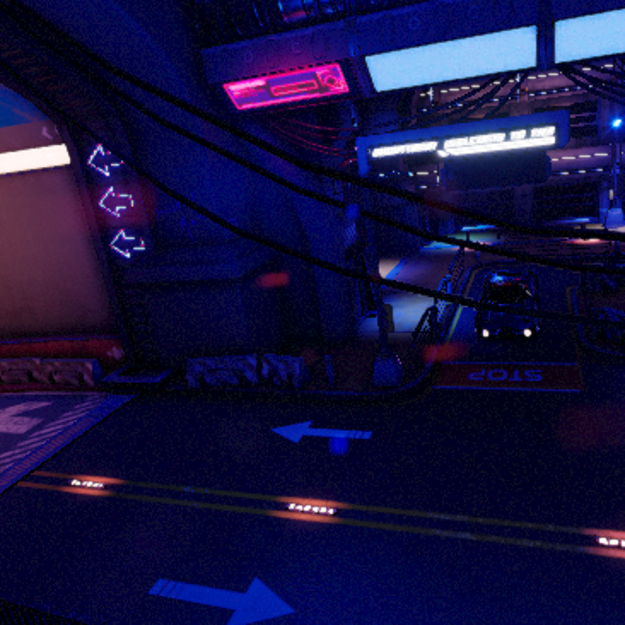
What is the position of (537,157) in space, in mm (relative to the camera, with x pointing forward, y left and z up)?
(13065, -5544, 3800)

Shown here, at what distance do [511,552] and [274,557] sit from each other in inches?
177

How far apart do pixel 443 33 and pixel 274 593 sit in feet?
45.1

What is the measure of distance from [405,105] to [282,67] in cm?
1698

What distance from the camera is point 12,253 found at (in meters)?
22.0

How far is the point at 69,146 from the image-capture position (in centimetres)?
1870

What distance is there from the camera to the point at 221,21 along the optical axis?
642 inches

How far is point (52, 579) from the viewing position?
1126 centimetres

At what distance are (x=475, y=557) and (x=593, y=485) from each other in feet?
10.7

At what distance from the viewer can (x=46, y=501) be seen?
14.0 metres

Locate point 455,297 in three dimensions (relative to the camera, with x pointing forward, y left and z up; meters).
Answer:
(2.54, -0.68, 0.07)

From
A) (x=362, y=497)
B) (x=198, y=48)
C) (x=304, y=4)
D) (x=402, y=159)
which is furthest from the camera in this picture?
(x=402, y=159)

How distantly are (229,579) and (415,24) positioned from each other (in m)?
13.9

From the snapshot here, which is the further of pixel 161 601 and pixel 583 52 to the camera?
pixel 583 52

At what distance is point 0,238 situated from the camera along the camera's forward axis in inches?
862

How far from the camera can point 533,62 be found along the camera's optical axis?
1442 cm

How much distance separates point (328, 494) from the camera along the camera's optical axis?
485 inches

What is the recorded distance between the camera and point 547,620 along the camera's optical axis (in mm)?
8371

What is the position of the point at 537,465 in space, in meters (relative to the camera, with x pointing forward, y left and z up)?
(12.00, -5.08, -3.43)

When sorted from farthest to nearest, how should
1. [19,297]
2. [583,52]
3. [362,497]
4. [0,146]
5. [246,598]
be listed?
[19,297] > [0,146] > [583,52] > [362,497] > [246,598]

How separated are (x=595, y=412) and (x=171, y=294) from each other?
13.6 m

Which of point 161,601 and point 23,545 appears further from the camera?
point 23,545
